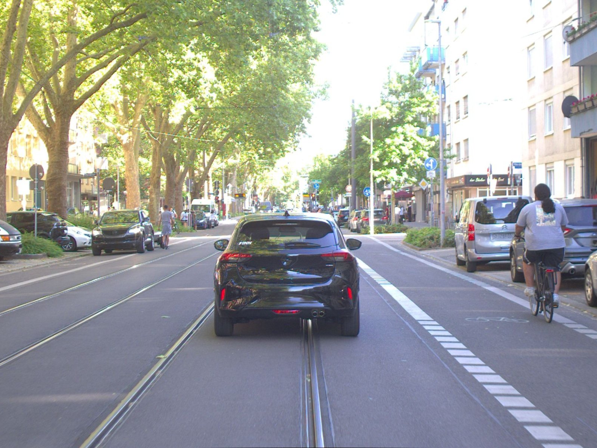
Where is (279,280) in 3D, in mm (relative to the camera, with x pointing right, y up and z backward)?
(-210, -619, -14109)

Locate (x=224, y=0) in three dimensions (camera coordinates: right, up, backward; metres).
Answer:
(-2.94, 8.79, -50.54)

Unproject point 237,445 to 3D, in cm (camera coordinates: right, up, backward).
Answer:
(-39, -142, -826)

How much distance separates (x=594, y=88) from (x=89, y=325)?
34.3 meters

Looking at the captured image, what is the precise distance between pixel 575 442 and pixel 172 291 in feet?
49.5

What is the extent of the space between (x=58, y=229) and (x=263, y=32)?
10.7m

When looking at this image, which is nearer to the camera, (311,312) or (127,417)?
(127,417)

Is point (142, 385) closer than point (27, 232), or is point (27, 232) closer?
point (142, 385)

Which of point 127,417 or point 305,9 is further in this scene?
point 305,9

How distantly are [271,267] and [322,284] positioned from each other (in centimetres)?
61

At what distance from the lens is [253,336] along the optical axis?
15.0m

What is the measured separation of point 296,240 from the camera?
1428 cm

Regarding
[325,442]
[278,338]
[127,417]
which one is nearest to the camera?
[325,442]

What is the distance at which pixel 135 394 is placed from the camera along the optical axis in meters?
10.6

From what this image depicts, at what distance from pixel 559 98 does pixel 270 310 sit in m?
43.1

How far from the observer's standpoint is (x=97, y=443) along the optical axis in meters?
8.35

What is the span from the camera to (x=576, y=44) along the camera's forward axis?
169 feet

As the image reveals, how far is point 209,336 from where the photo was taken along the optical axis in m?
15.1

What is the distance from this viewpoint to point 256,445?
27.0 feet

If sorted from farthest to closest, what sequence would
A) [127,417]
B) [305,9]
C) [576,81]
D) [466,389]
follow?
[576,81], [305,9], [466,389], [127,417]

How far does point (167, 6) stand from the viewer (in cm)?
4726

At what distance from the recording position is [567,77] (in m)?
53.0

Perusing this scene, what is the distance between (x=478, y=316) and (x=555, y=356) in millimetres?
4755
